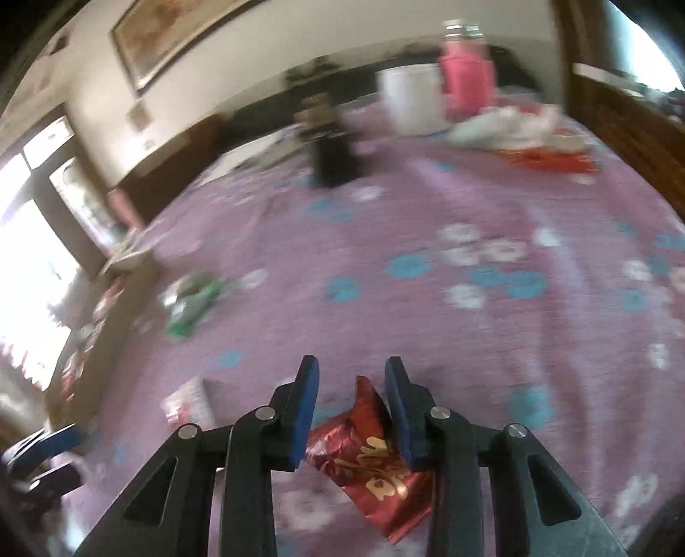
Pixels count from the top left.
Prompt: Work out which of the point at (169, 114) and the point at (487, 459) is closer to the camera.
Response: The point at (487, 459).

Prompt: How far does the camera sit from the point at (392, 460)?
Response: Roughly 3.4 inches.

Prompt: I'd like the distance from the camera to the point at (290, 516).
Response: Roughly 3.6 inches.

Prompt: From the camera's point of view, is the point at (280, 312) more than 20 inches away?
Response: No.

